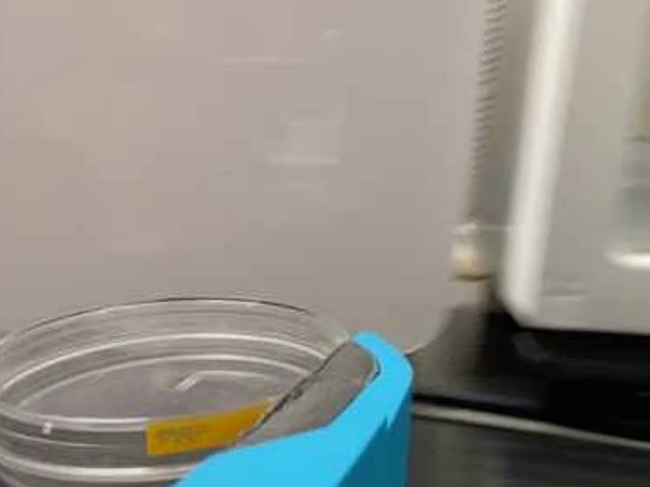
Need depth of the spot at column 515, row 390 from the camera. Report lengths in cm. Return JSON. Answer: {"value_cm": 34.7}
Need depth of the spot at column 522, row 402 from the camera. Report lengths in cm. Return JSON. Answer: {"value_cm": 33.5}
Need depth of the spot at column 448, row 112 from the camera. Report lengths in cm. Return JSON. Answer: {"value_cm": 34.0}
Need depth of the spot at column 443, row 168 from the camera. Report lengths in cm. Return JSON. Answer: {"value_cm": 34.7}
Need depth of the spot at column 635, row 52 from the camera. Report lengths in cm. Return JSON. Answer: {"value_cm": 29.7}
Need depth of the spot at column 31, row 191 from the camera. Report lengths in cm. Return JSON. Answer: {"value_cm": 35.5}
